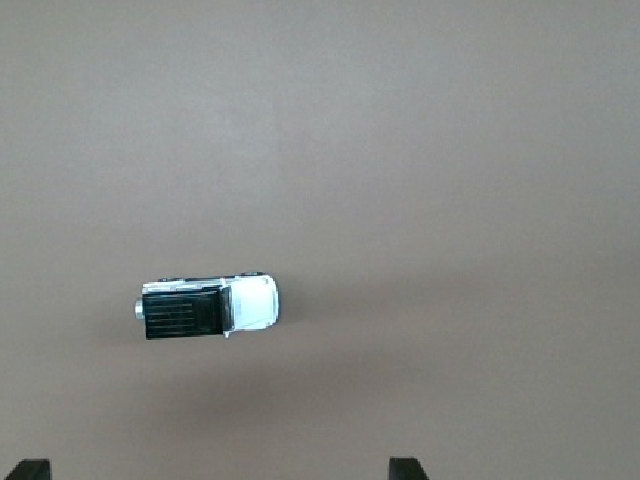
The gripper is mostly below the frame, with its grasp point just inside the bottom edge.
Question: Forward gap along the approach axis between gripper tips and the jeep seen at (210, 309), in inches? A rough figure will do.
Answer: 14

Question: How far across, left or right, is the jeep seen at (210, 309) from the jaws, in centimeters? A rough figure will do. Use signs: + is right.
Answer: -3

